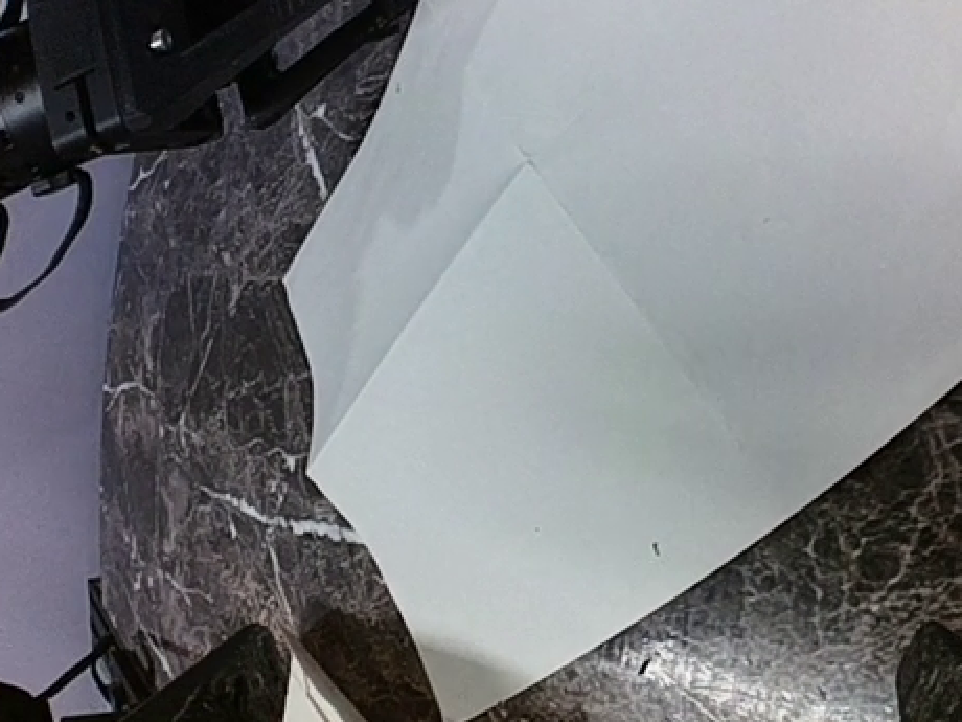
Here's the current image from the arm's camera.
Question: How far should you strafe to line up with the envelope near (768, 109)?
A) 36 mm to the right B) 36 mm to the left
Answer: A) 36 mm to the right

Question: Along the approach direction, how far is the envelope near (768, 109) past the fingertips?
A) 83 mm B) 56 mm
Answer: A) 83 mm

